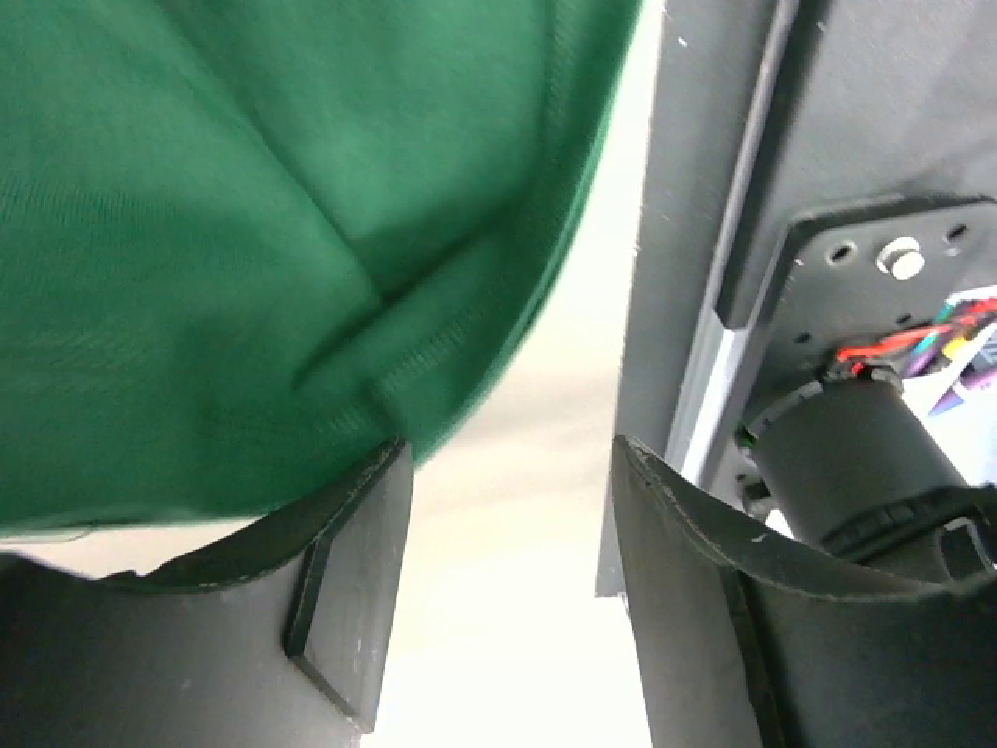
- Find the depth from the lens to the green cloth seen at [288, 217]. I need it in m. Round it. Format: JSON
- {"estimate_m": 0.15}
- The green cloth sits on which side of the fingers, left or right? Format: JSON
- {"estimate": "left"}
